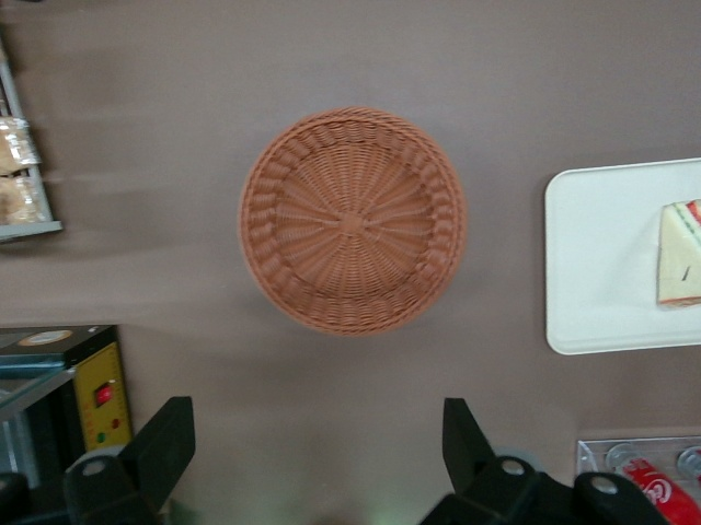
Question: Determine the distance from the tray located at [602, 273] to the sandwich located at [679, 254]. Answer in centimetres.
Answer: ~10.5 centimetres

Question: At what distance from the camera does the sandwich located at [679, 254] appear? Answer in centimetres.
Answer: The sandwich located at [679, 254] sits about 58.9 centimetres away.

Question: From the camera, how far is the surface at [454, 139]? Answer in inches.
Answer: It's roughly 22.6 inches from the lens.

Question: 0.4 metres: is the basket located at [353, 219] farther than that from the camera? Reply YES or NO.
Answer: YES

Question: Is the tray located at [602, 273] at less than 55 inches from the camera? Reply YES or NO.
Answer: YES

